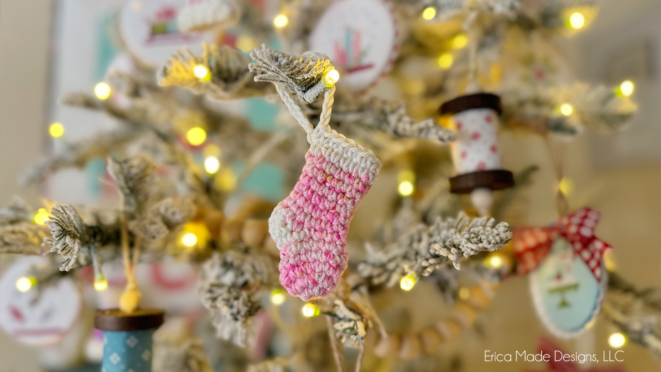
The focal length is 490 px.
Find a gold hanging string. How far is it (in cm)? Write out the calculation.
Pixel: (129, 266)
Opposite edges: (121, 195), (131, 311)
Apparent size = sqrt((131 - 121)**2 + (311 - 195)**2) = 116 px
True size ~ 6.7 cm
Depth = focal length * true size / apparent size = 490 * 6.7 / 116 = 28.3 cm
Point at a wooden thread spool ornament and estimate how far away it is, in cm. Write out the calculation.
Pixel: (476, 148)
Opposite edges: (470, 94), (484, 214)
Apparent size = sqrt((484 - 470)**2 + (214 - 94)**2) = 121 px
True size ~ 7.1 cm
Depth = focal length * true size / apparent size = 490 * 7.1 / 121 = 28.8 cm
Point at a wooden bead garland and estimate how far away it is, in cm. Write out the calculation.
Pixel: (438, 329)
Opposite edges: (381, 357), (498, 286)
Apparent size = sqrt((498 - 381)**2 + (357 - 286)**2) = 137 px
True size ~ 8.9 cm
Depth = focal length * true size / apparent size = 490 * 8.9 / 137 = 31.8 cm
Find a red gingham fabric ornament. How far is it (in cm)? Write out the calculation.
Pixel: (570, 232)
Opposite edges: (515, 247), (611, 246)
Apparent size = sqrt((611 - 515)**2 + (247 - 246)**2) = 96 px
True size ~ 6.2 cm
Depth = focal length * true size / apparent size = 490 * 6.2 / 96 = 31.6 cm
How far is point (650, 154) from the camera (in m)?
0.449
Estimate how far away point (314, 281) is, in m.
0.224
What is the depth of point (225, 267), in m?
0.283
